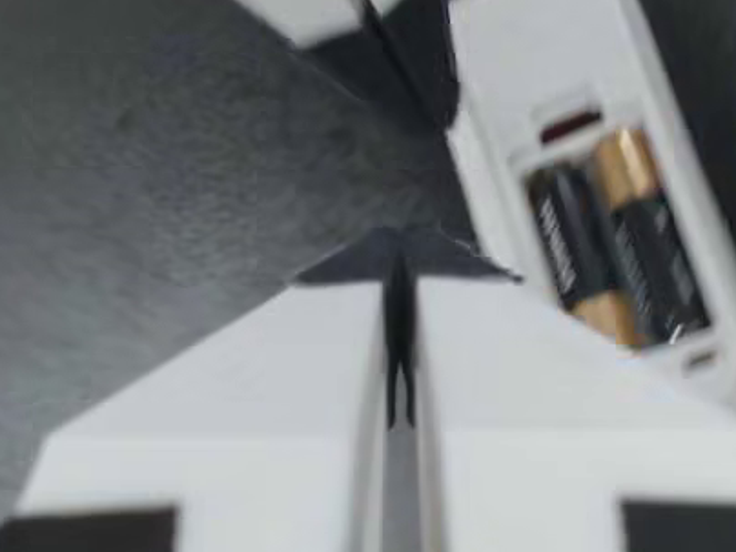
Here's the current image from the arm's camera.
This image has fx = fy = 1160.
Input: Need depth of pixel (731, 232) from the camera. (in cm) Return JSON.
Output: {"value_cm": 27}
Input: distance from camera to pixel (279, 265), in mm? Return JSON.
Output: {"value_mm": 311}
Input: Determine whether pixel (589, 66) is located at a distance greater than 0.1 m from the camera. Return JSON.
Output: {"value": true}
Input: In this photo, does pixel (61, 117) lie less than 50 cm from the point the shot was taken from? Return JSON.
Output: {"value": true}
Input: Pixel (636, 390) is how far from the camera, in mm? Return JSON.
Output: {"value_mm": 74}
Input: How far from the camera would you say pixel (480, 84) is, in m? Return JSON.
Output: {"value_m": 0.27}
